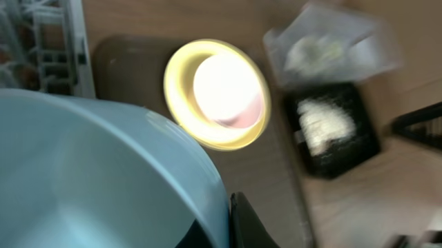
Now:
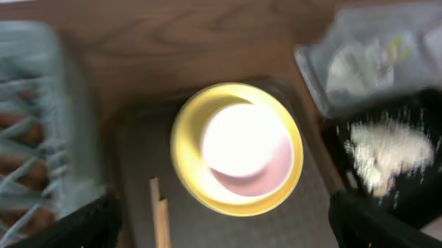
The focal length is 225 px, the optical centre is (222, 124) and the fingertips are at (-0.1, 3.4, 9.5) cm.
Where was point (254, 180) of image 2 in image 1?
[229, 124]
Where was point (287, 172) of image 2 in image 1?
[257, 119]
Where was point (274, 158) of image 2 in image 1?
[247, 110]
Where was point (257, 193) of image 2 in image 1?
[233, 132]
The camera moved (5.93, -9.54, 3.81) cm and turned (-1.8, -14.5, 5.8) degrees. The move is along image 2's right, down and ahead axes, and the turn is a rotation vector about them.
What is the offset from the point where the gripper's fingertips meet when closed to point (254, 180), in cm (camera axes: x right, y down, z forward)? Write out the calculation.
Same point in image 1: (229, 124)
Lens distortion: small
With the camera's turn undone = (229, 124) rotated by (1.8, 14.5, -5.8) degrees = (287, 113)
Shift in y = 113 - 180 = -67 px
Pixels from centre = 113 - 124 = -11 px
Depth = (focal length * move down - pixels from centre * move ahead) / shift = (225 * (-9.54) - (-11) * 3.81) / (-67) = (-2146.5 - (-41.91)) / (-67) = -2104.59 / (-67) = 31.4 cm
Right of the camera = (x - centre x) * depth / focal length = (254 - 222) * 31.4 / 225 = 4.5 cm
Down from the camera = (y - centre y) * depth / focal length = (180 - 124) * 31.4 / 225 = 7.8 cm
From the fingertips = (right, down, depth) - fingertips = (4.5, 7.8, 31.4) - (-0.1, 3.4, 9.5) = (4.6, 4.4, 21.9) cm
Between the fingers? no
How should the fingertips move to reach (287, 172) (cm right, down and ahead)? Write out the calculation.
Same point in image 1: (257, 119)
Lens distortion: small
With the camera's turn undone = (257, 119) rotated by (1.8, 14.5, -5.8) degrees = (318, 104)
Shift in y = 104 - 172 = -68 px
Pixels from centre = 104 - 124 = -20 px
Depth = (focal length * move down - pixels from centre * move ahead) / shift = (225 * (-9.54) - (-20) * 3.81) / (-68) = (-2146.5 - (-76.2)) / (-68) = -2070.3 / (-68) = 30.4 cm
Right of the camera = (x - centre x) * depth / focal length = (287 - 222) * 30.4 / 225 = 8.8 cm
Down from the camera = (y - centre y) * depth / focal length = (172 - 124) * 30.4 / 225 = 6.5 cm
From the fingertips = (right, down, depth) - fingertips = (8.8, 6.5, 30.4) - (-0.1, 3.4, 9.5) = (8.9, 3.1, 20.9) cm
Between the fingers? no
